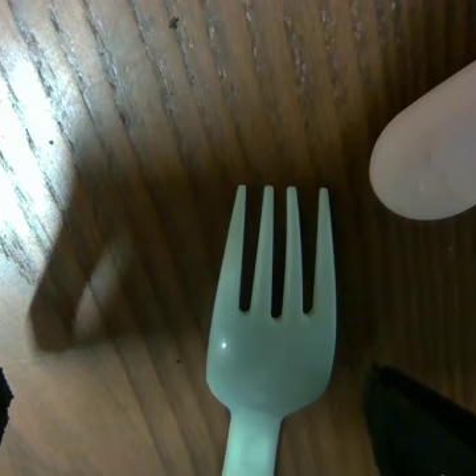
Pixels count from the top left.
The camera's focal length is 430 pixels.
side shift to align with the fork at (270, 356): Right 0.7 inches
